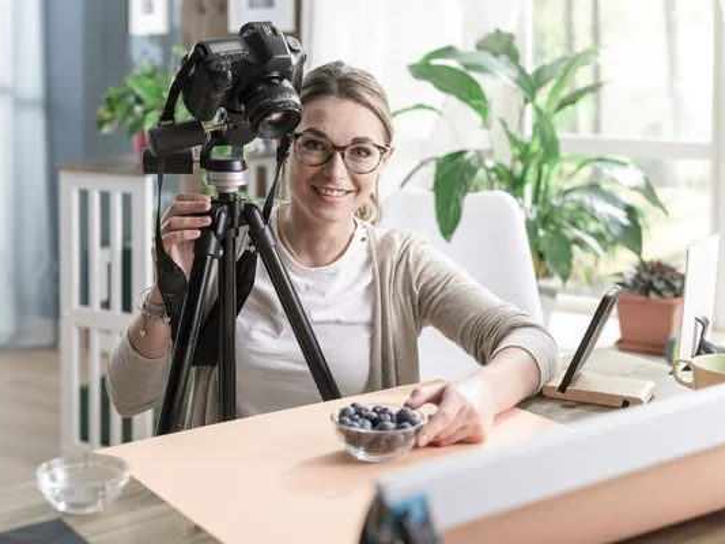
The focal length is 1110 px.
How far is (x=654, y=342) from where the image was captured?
10.5 ft

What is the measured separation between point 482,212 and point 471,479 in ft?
5.73

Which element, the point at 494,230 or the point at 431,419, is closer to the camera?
the point at 431,419

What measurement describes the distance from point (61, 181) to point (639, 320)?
1779 mm

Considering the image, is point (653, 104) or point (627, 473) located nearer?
point (627, 473)

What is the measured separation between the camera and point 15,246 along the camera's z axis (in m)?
4.83

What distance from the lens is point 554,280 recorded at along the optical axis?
3359mm

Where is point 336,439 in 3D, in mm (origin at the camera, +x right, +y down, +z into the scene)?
(-33, 211, 1400)

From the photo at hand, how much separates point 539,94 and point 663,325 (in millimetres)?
1098

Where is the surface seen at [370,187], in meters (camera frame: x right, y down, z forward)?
(0.01, -0.14, 1.89)

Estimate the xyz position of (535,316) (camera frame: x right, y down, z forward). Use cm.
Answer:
(35, 9, 228)

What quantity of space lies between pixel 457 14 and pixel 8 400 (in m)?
2.19

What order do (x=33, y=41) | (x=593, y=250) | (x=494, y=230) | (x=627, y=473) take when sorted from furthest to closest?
(x=33, y=41) > (x=593, y=250) > (x=494, y=230) > (x=627, y=473)

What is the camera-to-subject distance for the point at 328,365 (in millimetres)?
1862

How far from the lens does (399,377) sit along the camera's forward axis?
1933 mm

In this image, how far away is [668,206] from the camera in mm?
3668

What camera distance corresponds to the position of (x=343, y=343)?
190cm

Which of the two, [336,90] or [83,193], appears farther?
[83,193]

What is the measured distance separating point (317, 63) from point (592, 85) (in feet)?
3.36

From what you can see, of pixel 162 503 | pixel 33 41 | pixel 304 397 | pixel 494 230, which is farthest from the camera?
pixel 33 41

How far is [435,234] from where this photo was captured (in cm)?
252

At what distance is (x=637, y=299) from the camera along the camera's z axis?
319 cm

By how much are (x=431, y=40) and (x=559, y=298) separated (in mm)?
1007
